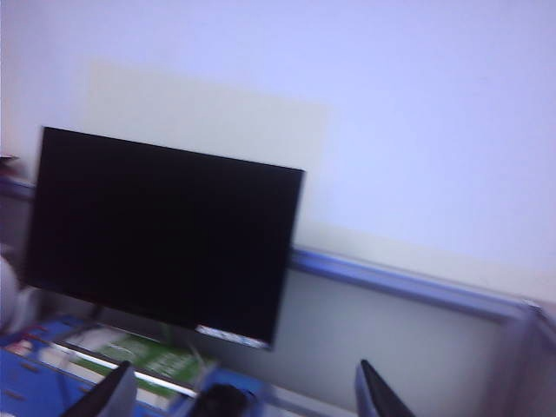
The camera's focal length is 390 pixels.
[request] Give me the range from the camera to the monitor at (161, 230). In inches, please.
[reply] around 28.6in
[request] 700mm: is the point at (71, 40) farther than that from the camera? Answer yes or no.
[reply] yes
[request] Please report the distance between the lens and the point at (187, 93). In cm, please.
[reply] around 84.0cm
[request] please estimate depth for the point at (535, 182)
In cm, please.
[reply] around 68.3cm
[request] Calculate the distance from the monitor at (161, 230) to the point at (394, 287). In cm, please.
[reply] around 43.6cm
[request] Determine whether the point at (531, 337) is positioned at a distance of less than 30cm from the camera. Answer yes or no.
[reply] no
